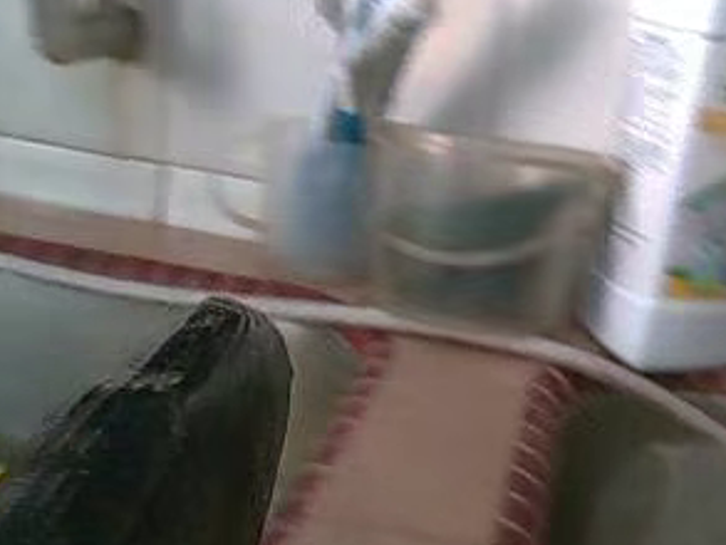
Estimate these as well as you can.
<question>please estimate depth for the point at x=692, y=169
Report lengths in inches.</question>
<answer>approx. 17.7 in</answer>
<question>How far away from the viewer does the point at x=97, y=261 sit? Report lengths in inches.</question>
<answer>approx. 22.4 in</answer>
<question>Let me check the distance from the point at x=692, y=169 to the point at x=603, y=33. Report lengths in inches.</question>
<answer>approx. 5.0 in</answer>
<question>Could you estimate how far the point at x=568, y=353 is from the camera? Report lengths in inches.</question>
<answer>approx. 18.8 in</answer>
